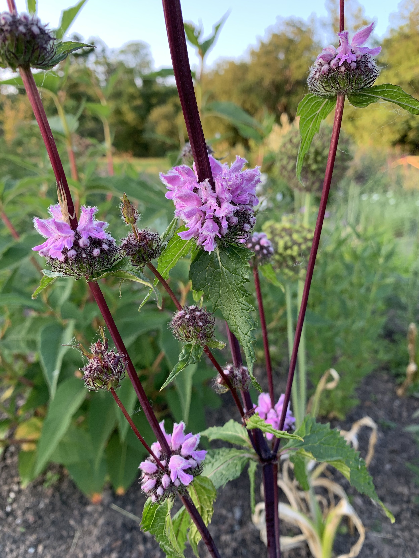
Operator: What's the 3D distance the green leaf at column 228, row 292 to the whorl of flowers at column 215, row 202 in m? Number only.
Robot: 0.041
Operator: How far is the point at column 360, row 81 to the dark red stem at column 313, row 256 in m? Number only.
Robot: 0.078
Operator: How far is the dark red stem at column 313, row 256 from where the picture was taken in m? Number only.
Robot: 0.205
